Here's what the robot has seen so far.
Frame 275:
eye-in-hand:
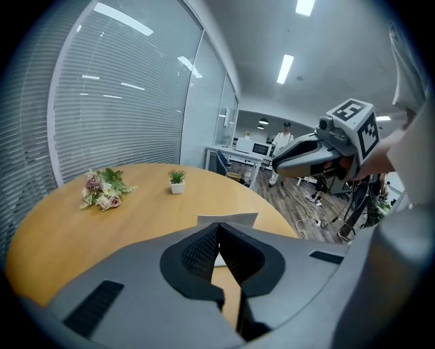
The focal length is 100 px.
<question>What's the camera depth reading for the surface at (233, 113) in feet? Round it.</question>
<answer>It's 10 feet away.</answer>
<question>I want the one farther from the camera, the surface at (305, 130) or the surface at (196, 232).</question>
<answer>the surface at (305, 130)</answer>
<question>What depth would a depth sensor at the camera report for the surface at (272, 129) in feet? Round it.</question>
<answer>Estimated at 14 feet.</answer>
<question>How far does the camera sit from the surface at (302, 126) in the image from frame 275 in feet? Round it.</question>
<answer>Around 12 feet.</answer>
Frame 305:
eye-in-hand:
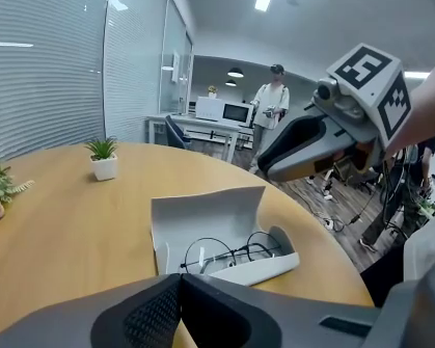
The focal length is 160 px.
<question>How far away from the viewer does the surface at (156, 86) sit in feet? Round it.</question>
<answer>Its depth is about 6 feet.</answer>
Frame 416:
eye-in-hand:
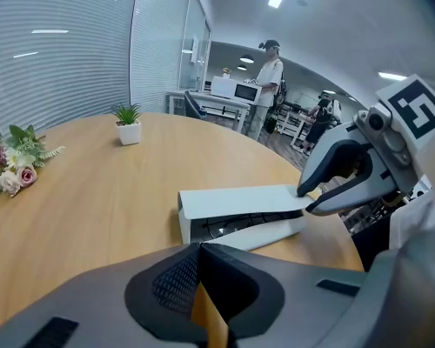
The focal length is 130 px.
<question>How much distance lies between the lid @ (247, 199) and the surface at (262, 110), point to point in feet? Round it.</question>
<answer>~7 feet</answer>
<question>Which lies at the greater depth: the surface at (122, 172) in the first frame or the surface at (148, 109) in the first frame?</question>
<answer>The surface at (148, 109) in the first frame sits farther back.</answer>
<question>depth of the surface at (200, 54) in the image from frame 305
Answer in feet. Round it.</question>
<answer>The camera is 12 feet from the surface at (200, 54) in the image from frame 305.</answer>
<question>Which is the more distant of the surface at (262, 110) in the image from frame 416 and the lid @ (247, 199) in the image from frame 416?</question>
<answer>The farther one is the surface at (262, 110) in the image from frame 416.</answer>
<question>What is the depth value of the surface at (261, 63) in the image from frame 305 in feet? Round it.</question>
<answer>It's 12 feet away.</answer>
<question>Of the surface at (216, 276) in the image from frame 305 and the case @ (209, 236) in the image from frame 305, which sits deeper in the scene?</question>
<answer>The case @ (209, 236) in the image from frame 305 is the farther one.</answer>
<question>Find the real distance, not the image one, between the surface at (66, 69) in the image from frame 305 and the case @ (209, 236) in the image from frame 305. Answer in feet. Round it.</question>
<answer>Straight line: 3 feet.</answer>
